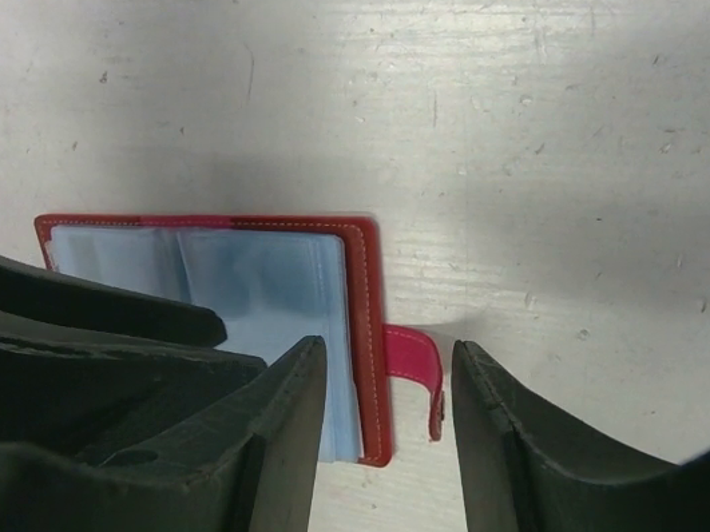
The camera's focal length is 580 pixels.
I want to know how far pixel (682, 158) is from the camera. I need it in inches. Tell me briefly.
In camera coordinates, pixel (682, 158) has a depth of 6.6 inches.
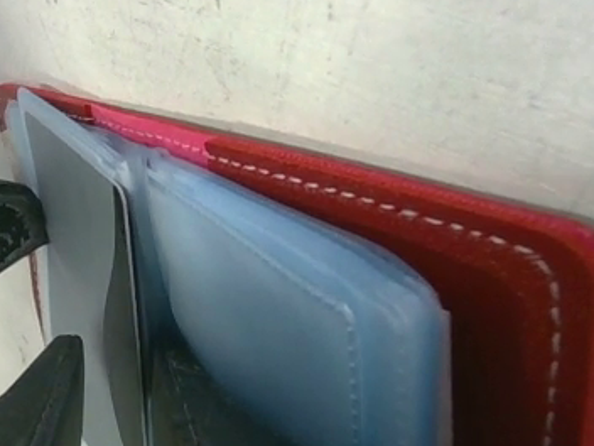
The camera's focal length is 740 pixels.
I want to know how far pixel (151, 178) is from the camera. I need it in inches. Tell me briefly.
In camera coordinates, pixel (151, 178) has a depth of 4.9 inches.
